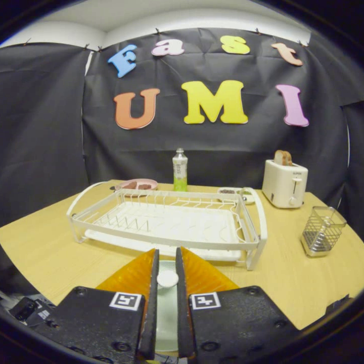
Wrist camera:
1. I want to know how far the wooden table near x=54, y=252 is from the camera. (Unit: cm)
23.5
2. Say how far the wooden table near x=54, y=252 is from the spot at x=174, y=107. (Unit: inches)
36.2
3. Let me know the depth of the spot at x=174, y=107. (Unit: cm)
83.3
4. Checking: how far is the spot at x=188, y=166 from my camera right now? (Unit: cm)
89.3
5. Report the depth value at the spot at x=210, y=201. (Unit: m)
0.566
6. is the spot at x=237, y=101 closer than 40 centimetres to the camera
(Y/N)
N
